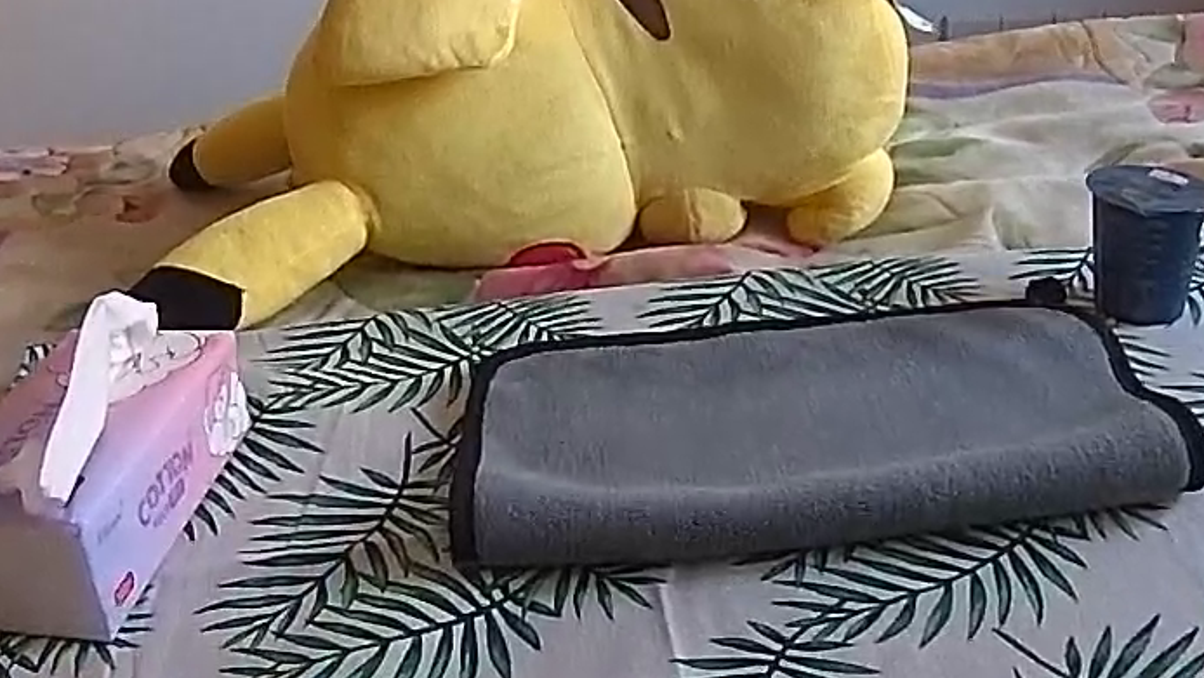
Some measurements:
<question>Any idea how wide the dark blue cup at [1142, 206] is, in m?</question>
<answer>0.054m</answer>
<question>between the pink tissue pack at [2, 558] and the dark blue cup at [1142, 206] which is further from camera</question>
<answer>the dark blue cup</answer>
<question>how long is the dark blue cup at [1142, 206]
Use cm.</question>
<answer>8.0cm</answer>
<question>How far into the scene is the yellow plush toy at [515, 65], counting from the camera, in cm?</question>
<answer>70.4cm</answer>
